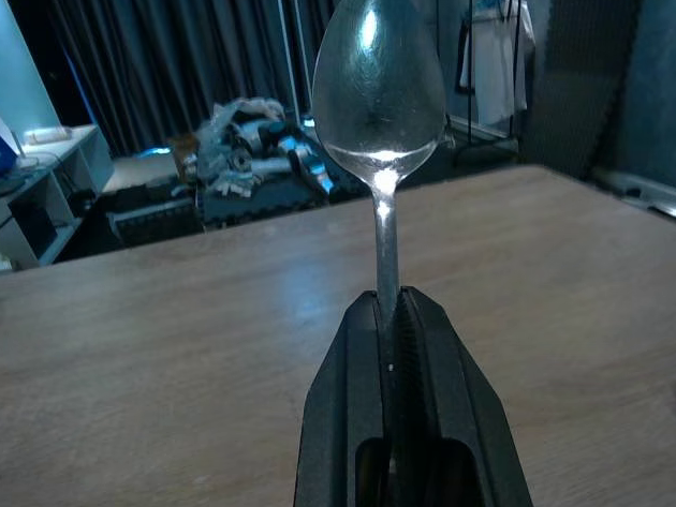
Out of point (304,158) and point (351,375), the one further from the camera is point (304,158).
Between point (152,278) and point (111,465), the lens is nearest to point (111,465).
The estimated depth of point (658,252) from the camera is 41.7 centimetres.
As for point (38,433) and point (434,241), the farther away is point (434,241).
